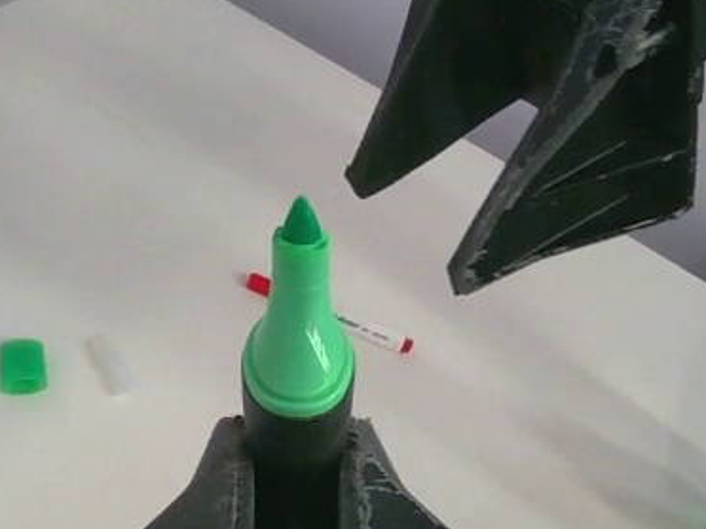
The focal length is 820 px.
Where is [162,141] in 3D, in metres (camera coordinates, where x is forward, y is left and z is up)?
(0.651, 0.152, 0.097)

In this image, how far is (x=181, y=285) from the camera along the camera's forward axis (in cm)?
55.5

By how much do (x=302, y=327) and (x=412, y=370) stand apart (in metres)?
0.46

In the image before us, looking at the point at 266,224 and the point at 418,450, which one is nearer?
the point at 418,450

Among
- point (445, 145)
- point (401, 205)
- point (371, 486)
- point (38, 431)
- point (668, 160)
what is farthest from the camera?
point (401, 205)

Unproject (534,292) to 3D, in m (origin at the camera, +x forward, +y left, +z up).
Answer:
(0.656, -0.143, -0.024)

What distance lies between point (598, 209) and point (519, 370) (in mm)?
339

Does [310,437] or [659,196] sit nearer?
[310,437]

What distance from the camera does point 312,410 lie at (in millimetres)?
114

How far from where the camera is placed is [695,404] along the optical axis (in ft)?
2.05

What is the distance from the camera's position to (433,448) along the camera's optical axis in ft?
1.72

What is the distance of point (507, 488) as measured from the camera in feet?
1.70

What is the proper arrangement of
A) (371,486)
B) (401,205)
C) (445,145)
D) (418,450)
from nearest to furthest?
1. (371,486)
2. (445,145)
3. (418,450)
4. (401,205)

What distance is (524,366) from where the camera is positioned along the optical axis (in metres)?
0.60

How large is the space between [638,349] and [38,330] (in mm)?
447

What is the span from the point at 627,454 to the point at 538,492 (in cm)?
8.6

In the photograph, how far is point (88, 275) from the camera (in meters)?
0.54

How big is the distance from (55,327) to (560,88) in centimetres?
36.5

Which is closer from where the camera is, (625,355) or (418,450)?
(418,450)

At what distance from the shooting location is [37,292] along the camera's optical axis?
0.52 meters

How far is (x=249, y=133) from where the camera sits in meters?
0.69

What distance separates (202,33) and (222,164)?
183 mm

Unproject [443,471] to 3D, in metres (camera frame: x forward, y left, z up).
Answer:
(0.513, -0.057, -0.132)
